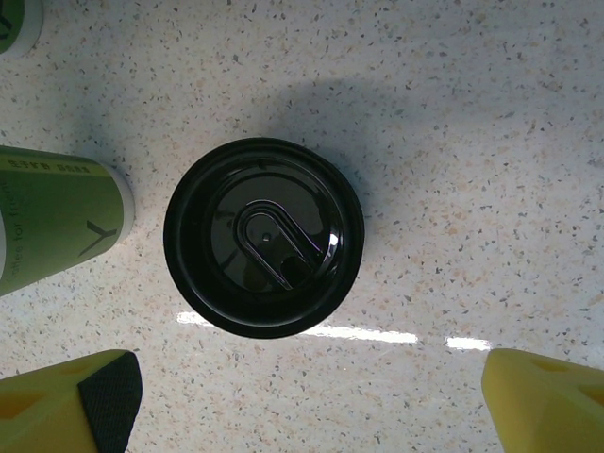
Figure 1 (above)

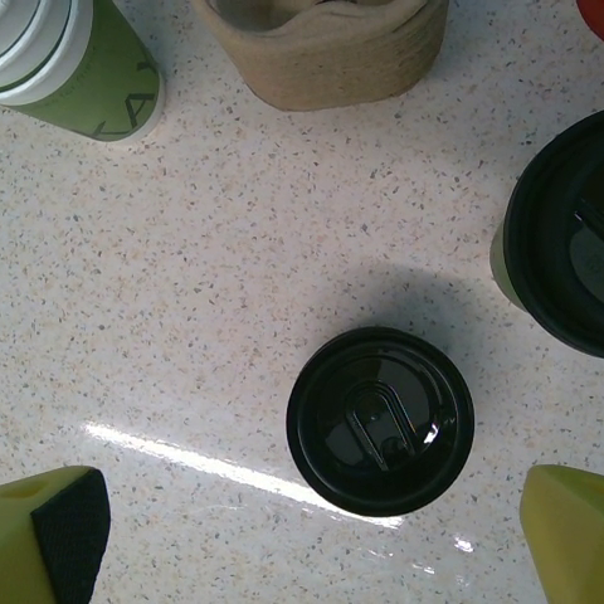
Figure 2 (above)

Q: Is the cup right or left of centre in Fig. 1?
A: left
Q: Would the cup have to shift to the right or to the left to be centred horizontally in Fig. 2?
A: right
